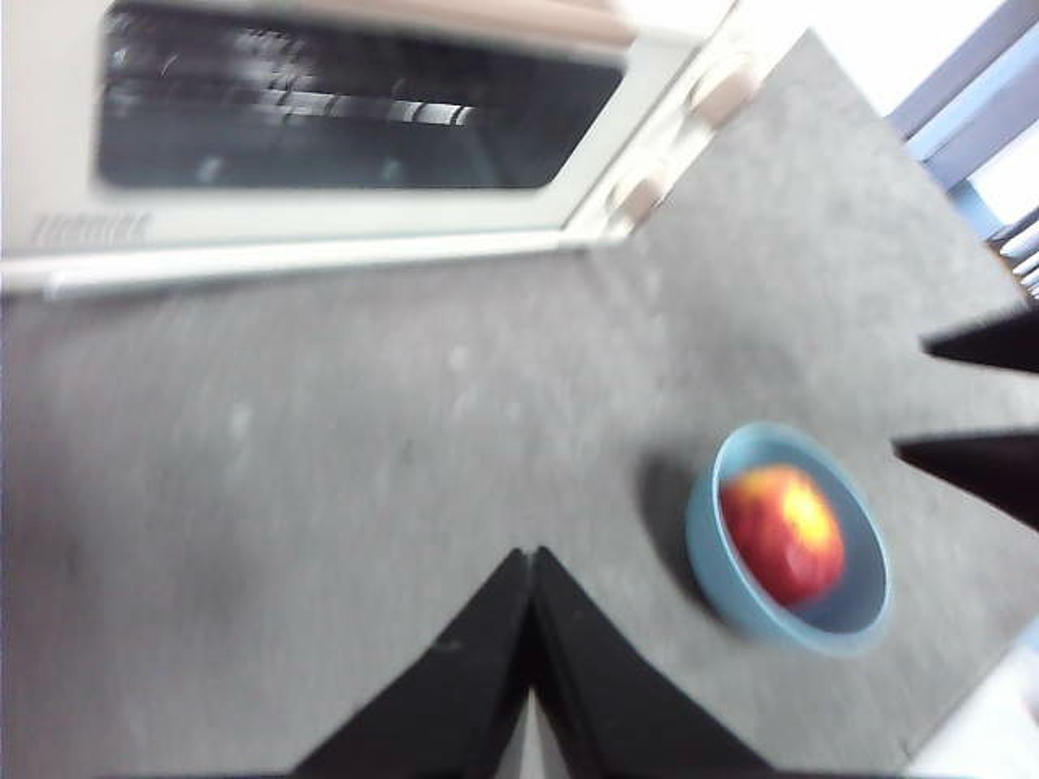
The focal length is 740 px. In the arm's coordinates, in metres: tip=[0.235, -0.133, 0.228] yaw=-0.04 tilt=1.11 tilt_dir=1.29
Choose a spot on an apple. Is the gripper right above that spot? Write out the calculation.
Apple: pixel (781, 529)
Going straight down, the gripper lands: below the picture
Gap right in the picture ≈ 0.213 m
Gap up in the picture ≈ 0.133 m
Picture right, in the arm's axes = (cos(yaw), sin(yaw)) = (cos(-0.04), sin(-0.04)) = (0.999, -0.040)
Picture up, in the arm's axes = (-sin(yaw), cos(yaw)) = (0.040, 0.999)
Move = gap right * picture right + gap up * picture up = 0.213 * (0.999, -0.040) + 0.133 * (0.040, 0.999) = (0.218, 0.124) m
Target = tip + move = (0.235, -0.133) + (0.218, 0.124) = (0.453, -0.009) m
Length of the move = sqrt(0.218^2 + 0.124^2) = 0.251 m
Lined up (within 0.02 m)? 0.251 >= 0.02, so no
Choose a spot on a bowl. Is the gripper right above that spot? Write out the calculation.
Bowl: pixel (716, 542)
Going straight down, the gripper lands: below the picture
Gap right in the picture ≈ 0.181 m
Gap up in the picture ≈ 0.126 m
Picture right, in the arm's axes = (cos(yaw), sin(yaw)) = (cos(-0.04), sin(-0.04)) = (0.999, -0.040)
Picture up, in the arm's axes = (-sin(yaw), cos(yaw)) = (0.040, 0.999)
Move = gap right * picture right + gap up * picture up = 0.181 * (0.999, -0.040) + 0.126 * (0.040, 0.999) = (0.186, 0.119) m
Target = tip + move = (0.235, -0.133) + (0.186, 0.119) = (0.421, -0.014) m
Length of the move = sqrt(0.186^2 + 0.119^2) = 0.221 m
Lined up (within 0.02 m)? 0.221 >= 0.02, so no
